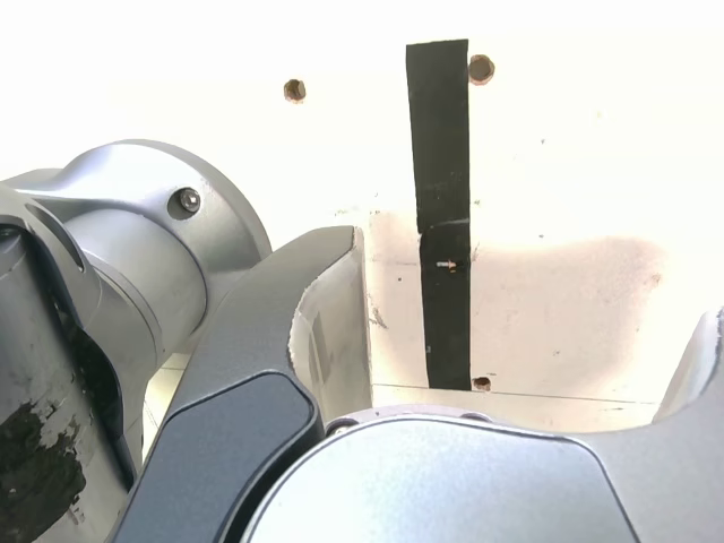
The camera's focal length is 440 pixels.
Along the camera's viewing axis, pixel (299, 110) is 6.3 in out.
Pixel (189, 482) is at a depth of 2.4 in.
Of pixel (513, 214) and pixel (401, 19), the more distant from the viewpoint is pixel (513, 214).
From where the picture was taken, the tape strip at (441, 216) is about 6.7 in away.
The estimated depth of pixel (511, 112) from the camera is 5.8 in.
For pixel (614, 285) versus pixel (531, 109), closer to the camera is pixel (531, 109).
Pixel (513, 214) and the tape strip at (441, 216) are 1.0 in apart.
